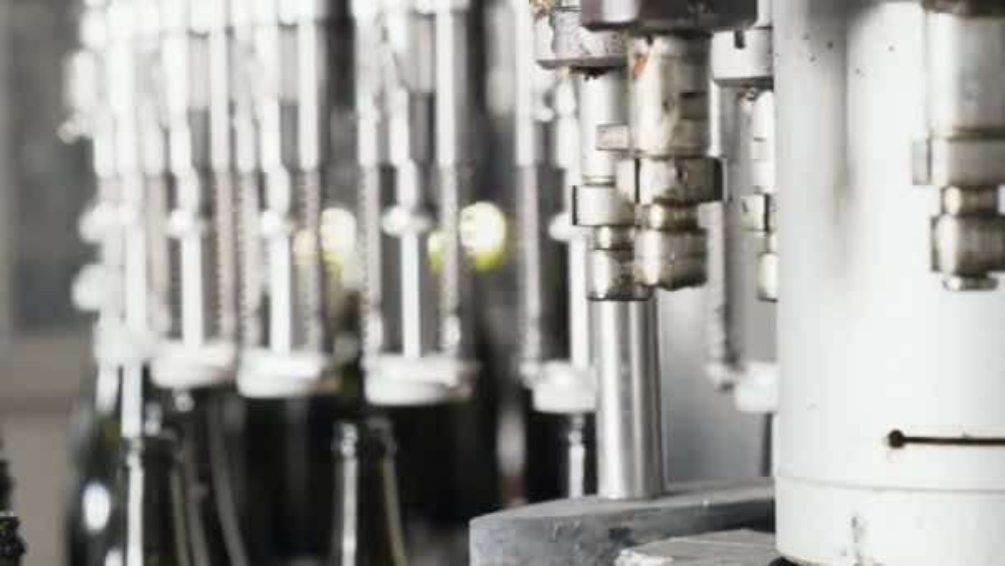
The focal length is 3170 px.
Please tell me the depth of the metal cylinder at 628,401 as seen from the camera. 137 centimeters
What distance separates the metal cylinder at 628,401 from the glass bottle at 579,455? 52 centimeters
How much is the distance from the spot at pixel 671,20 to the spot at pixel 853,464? 19 centimeters
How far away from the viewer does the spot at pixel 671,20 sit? 117 centimeters
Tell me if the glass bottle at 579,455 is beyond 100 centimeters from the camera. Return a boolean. True
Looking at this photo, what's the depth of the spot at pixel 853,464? 122 centimeters
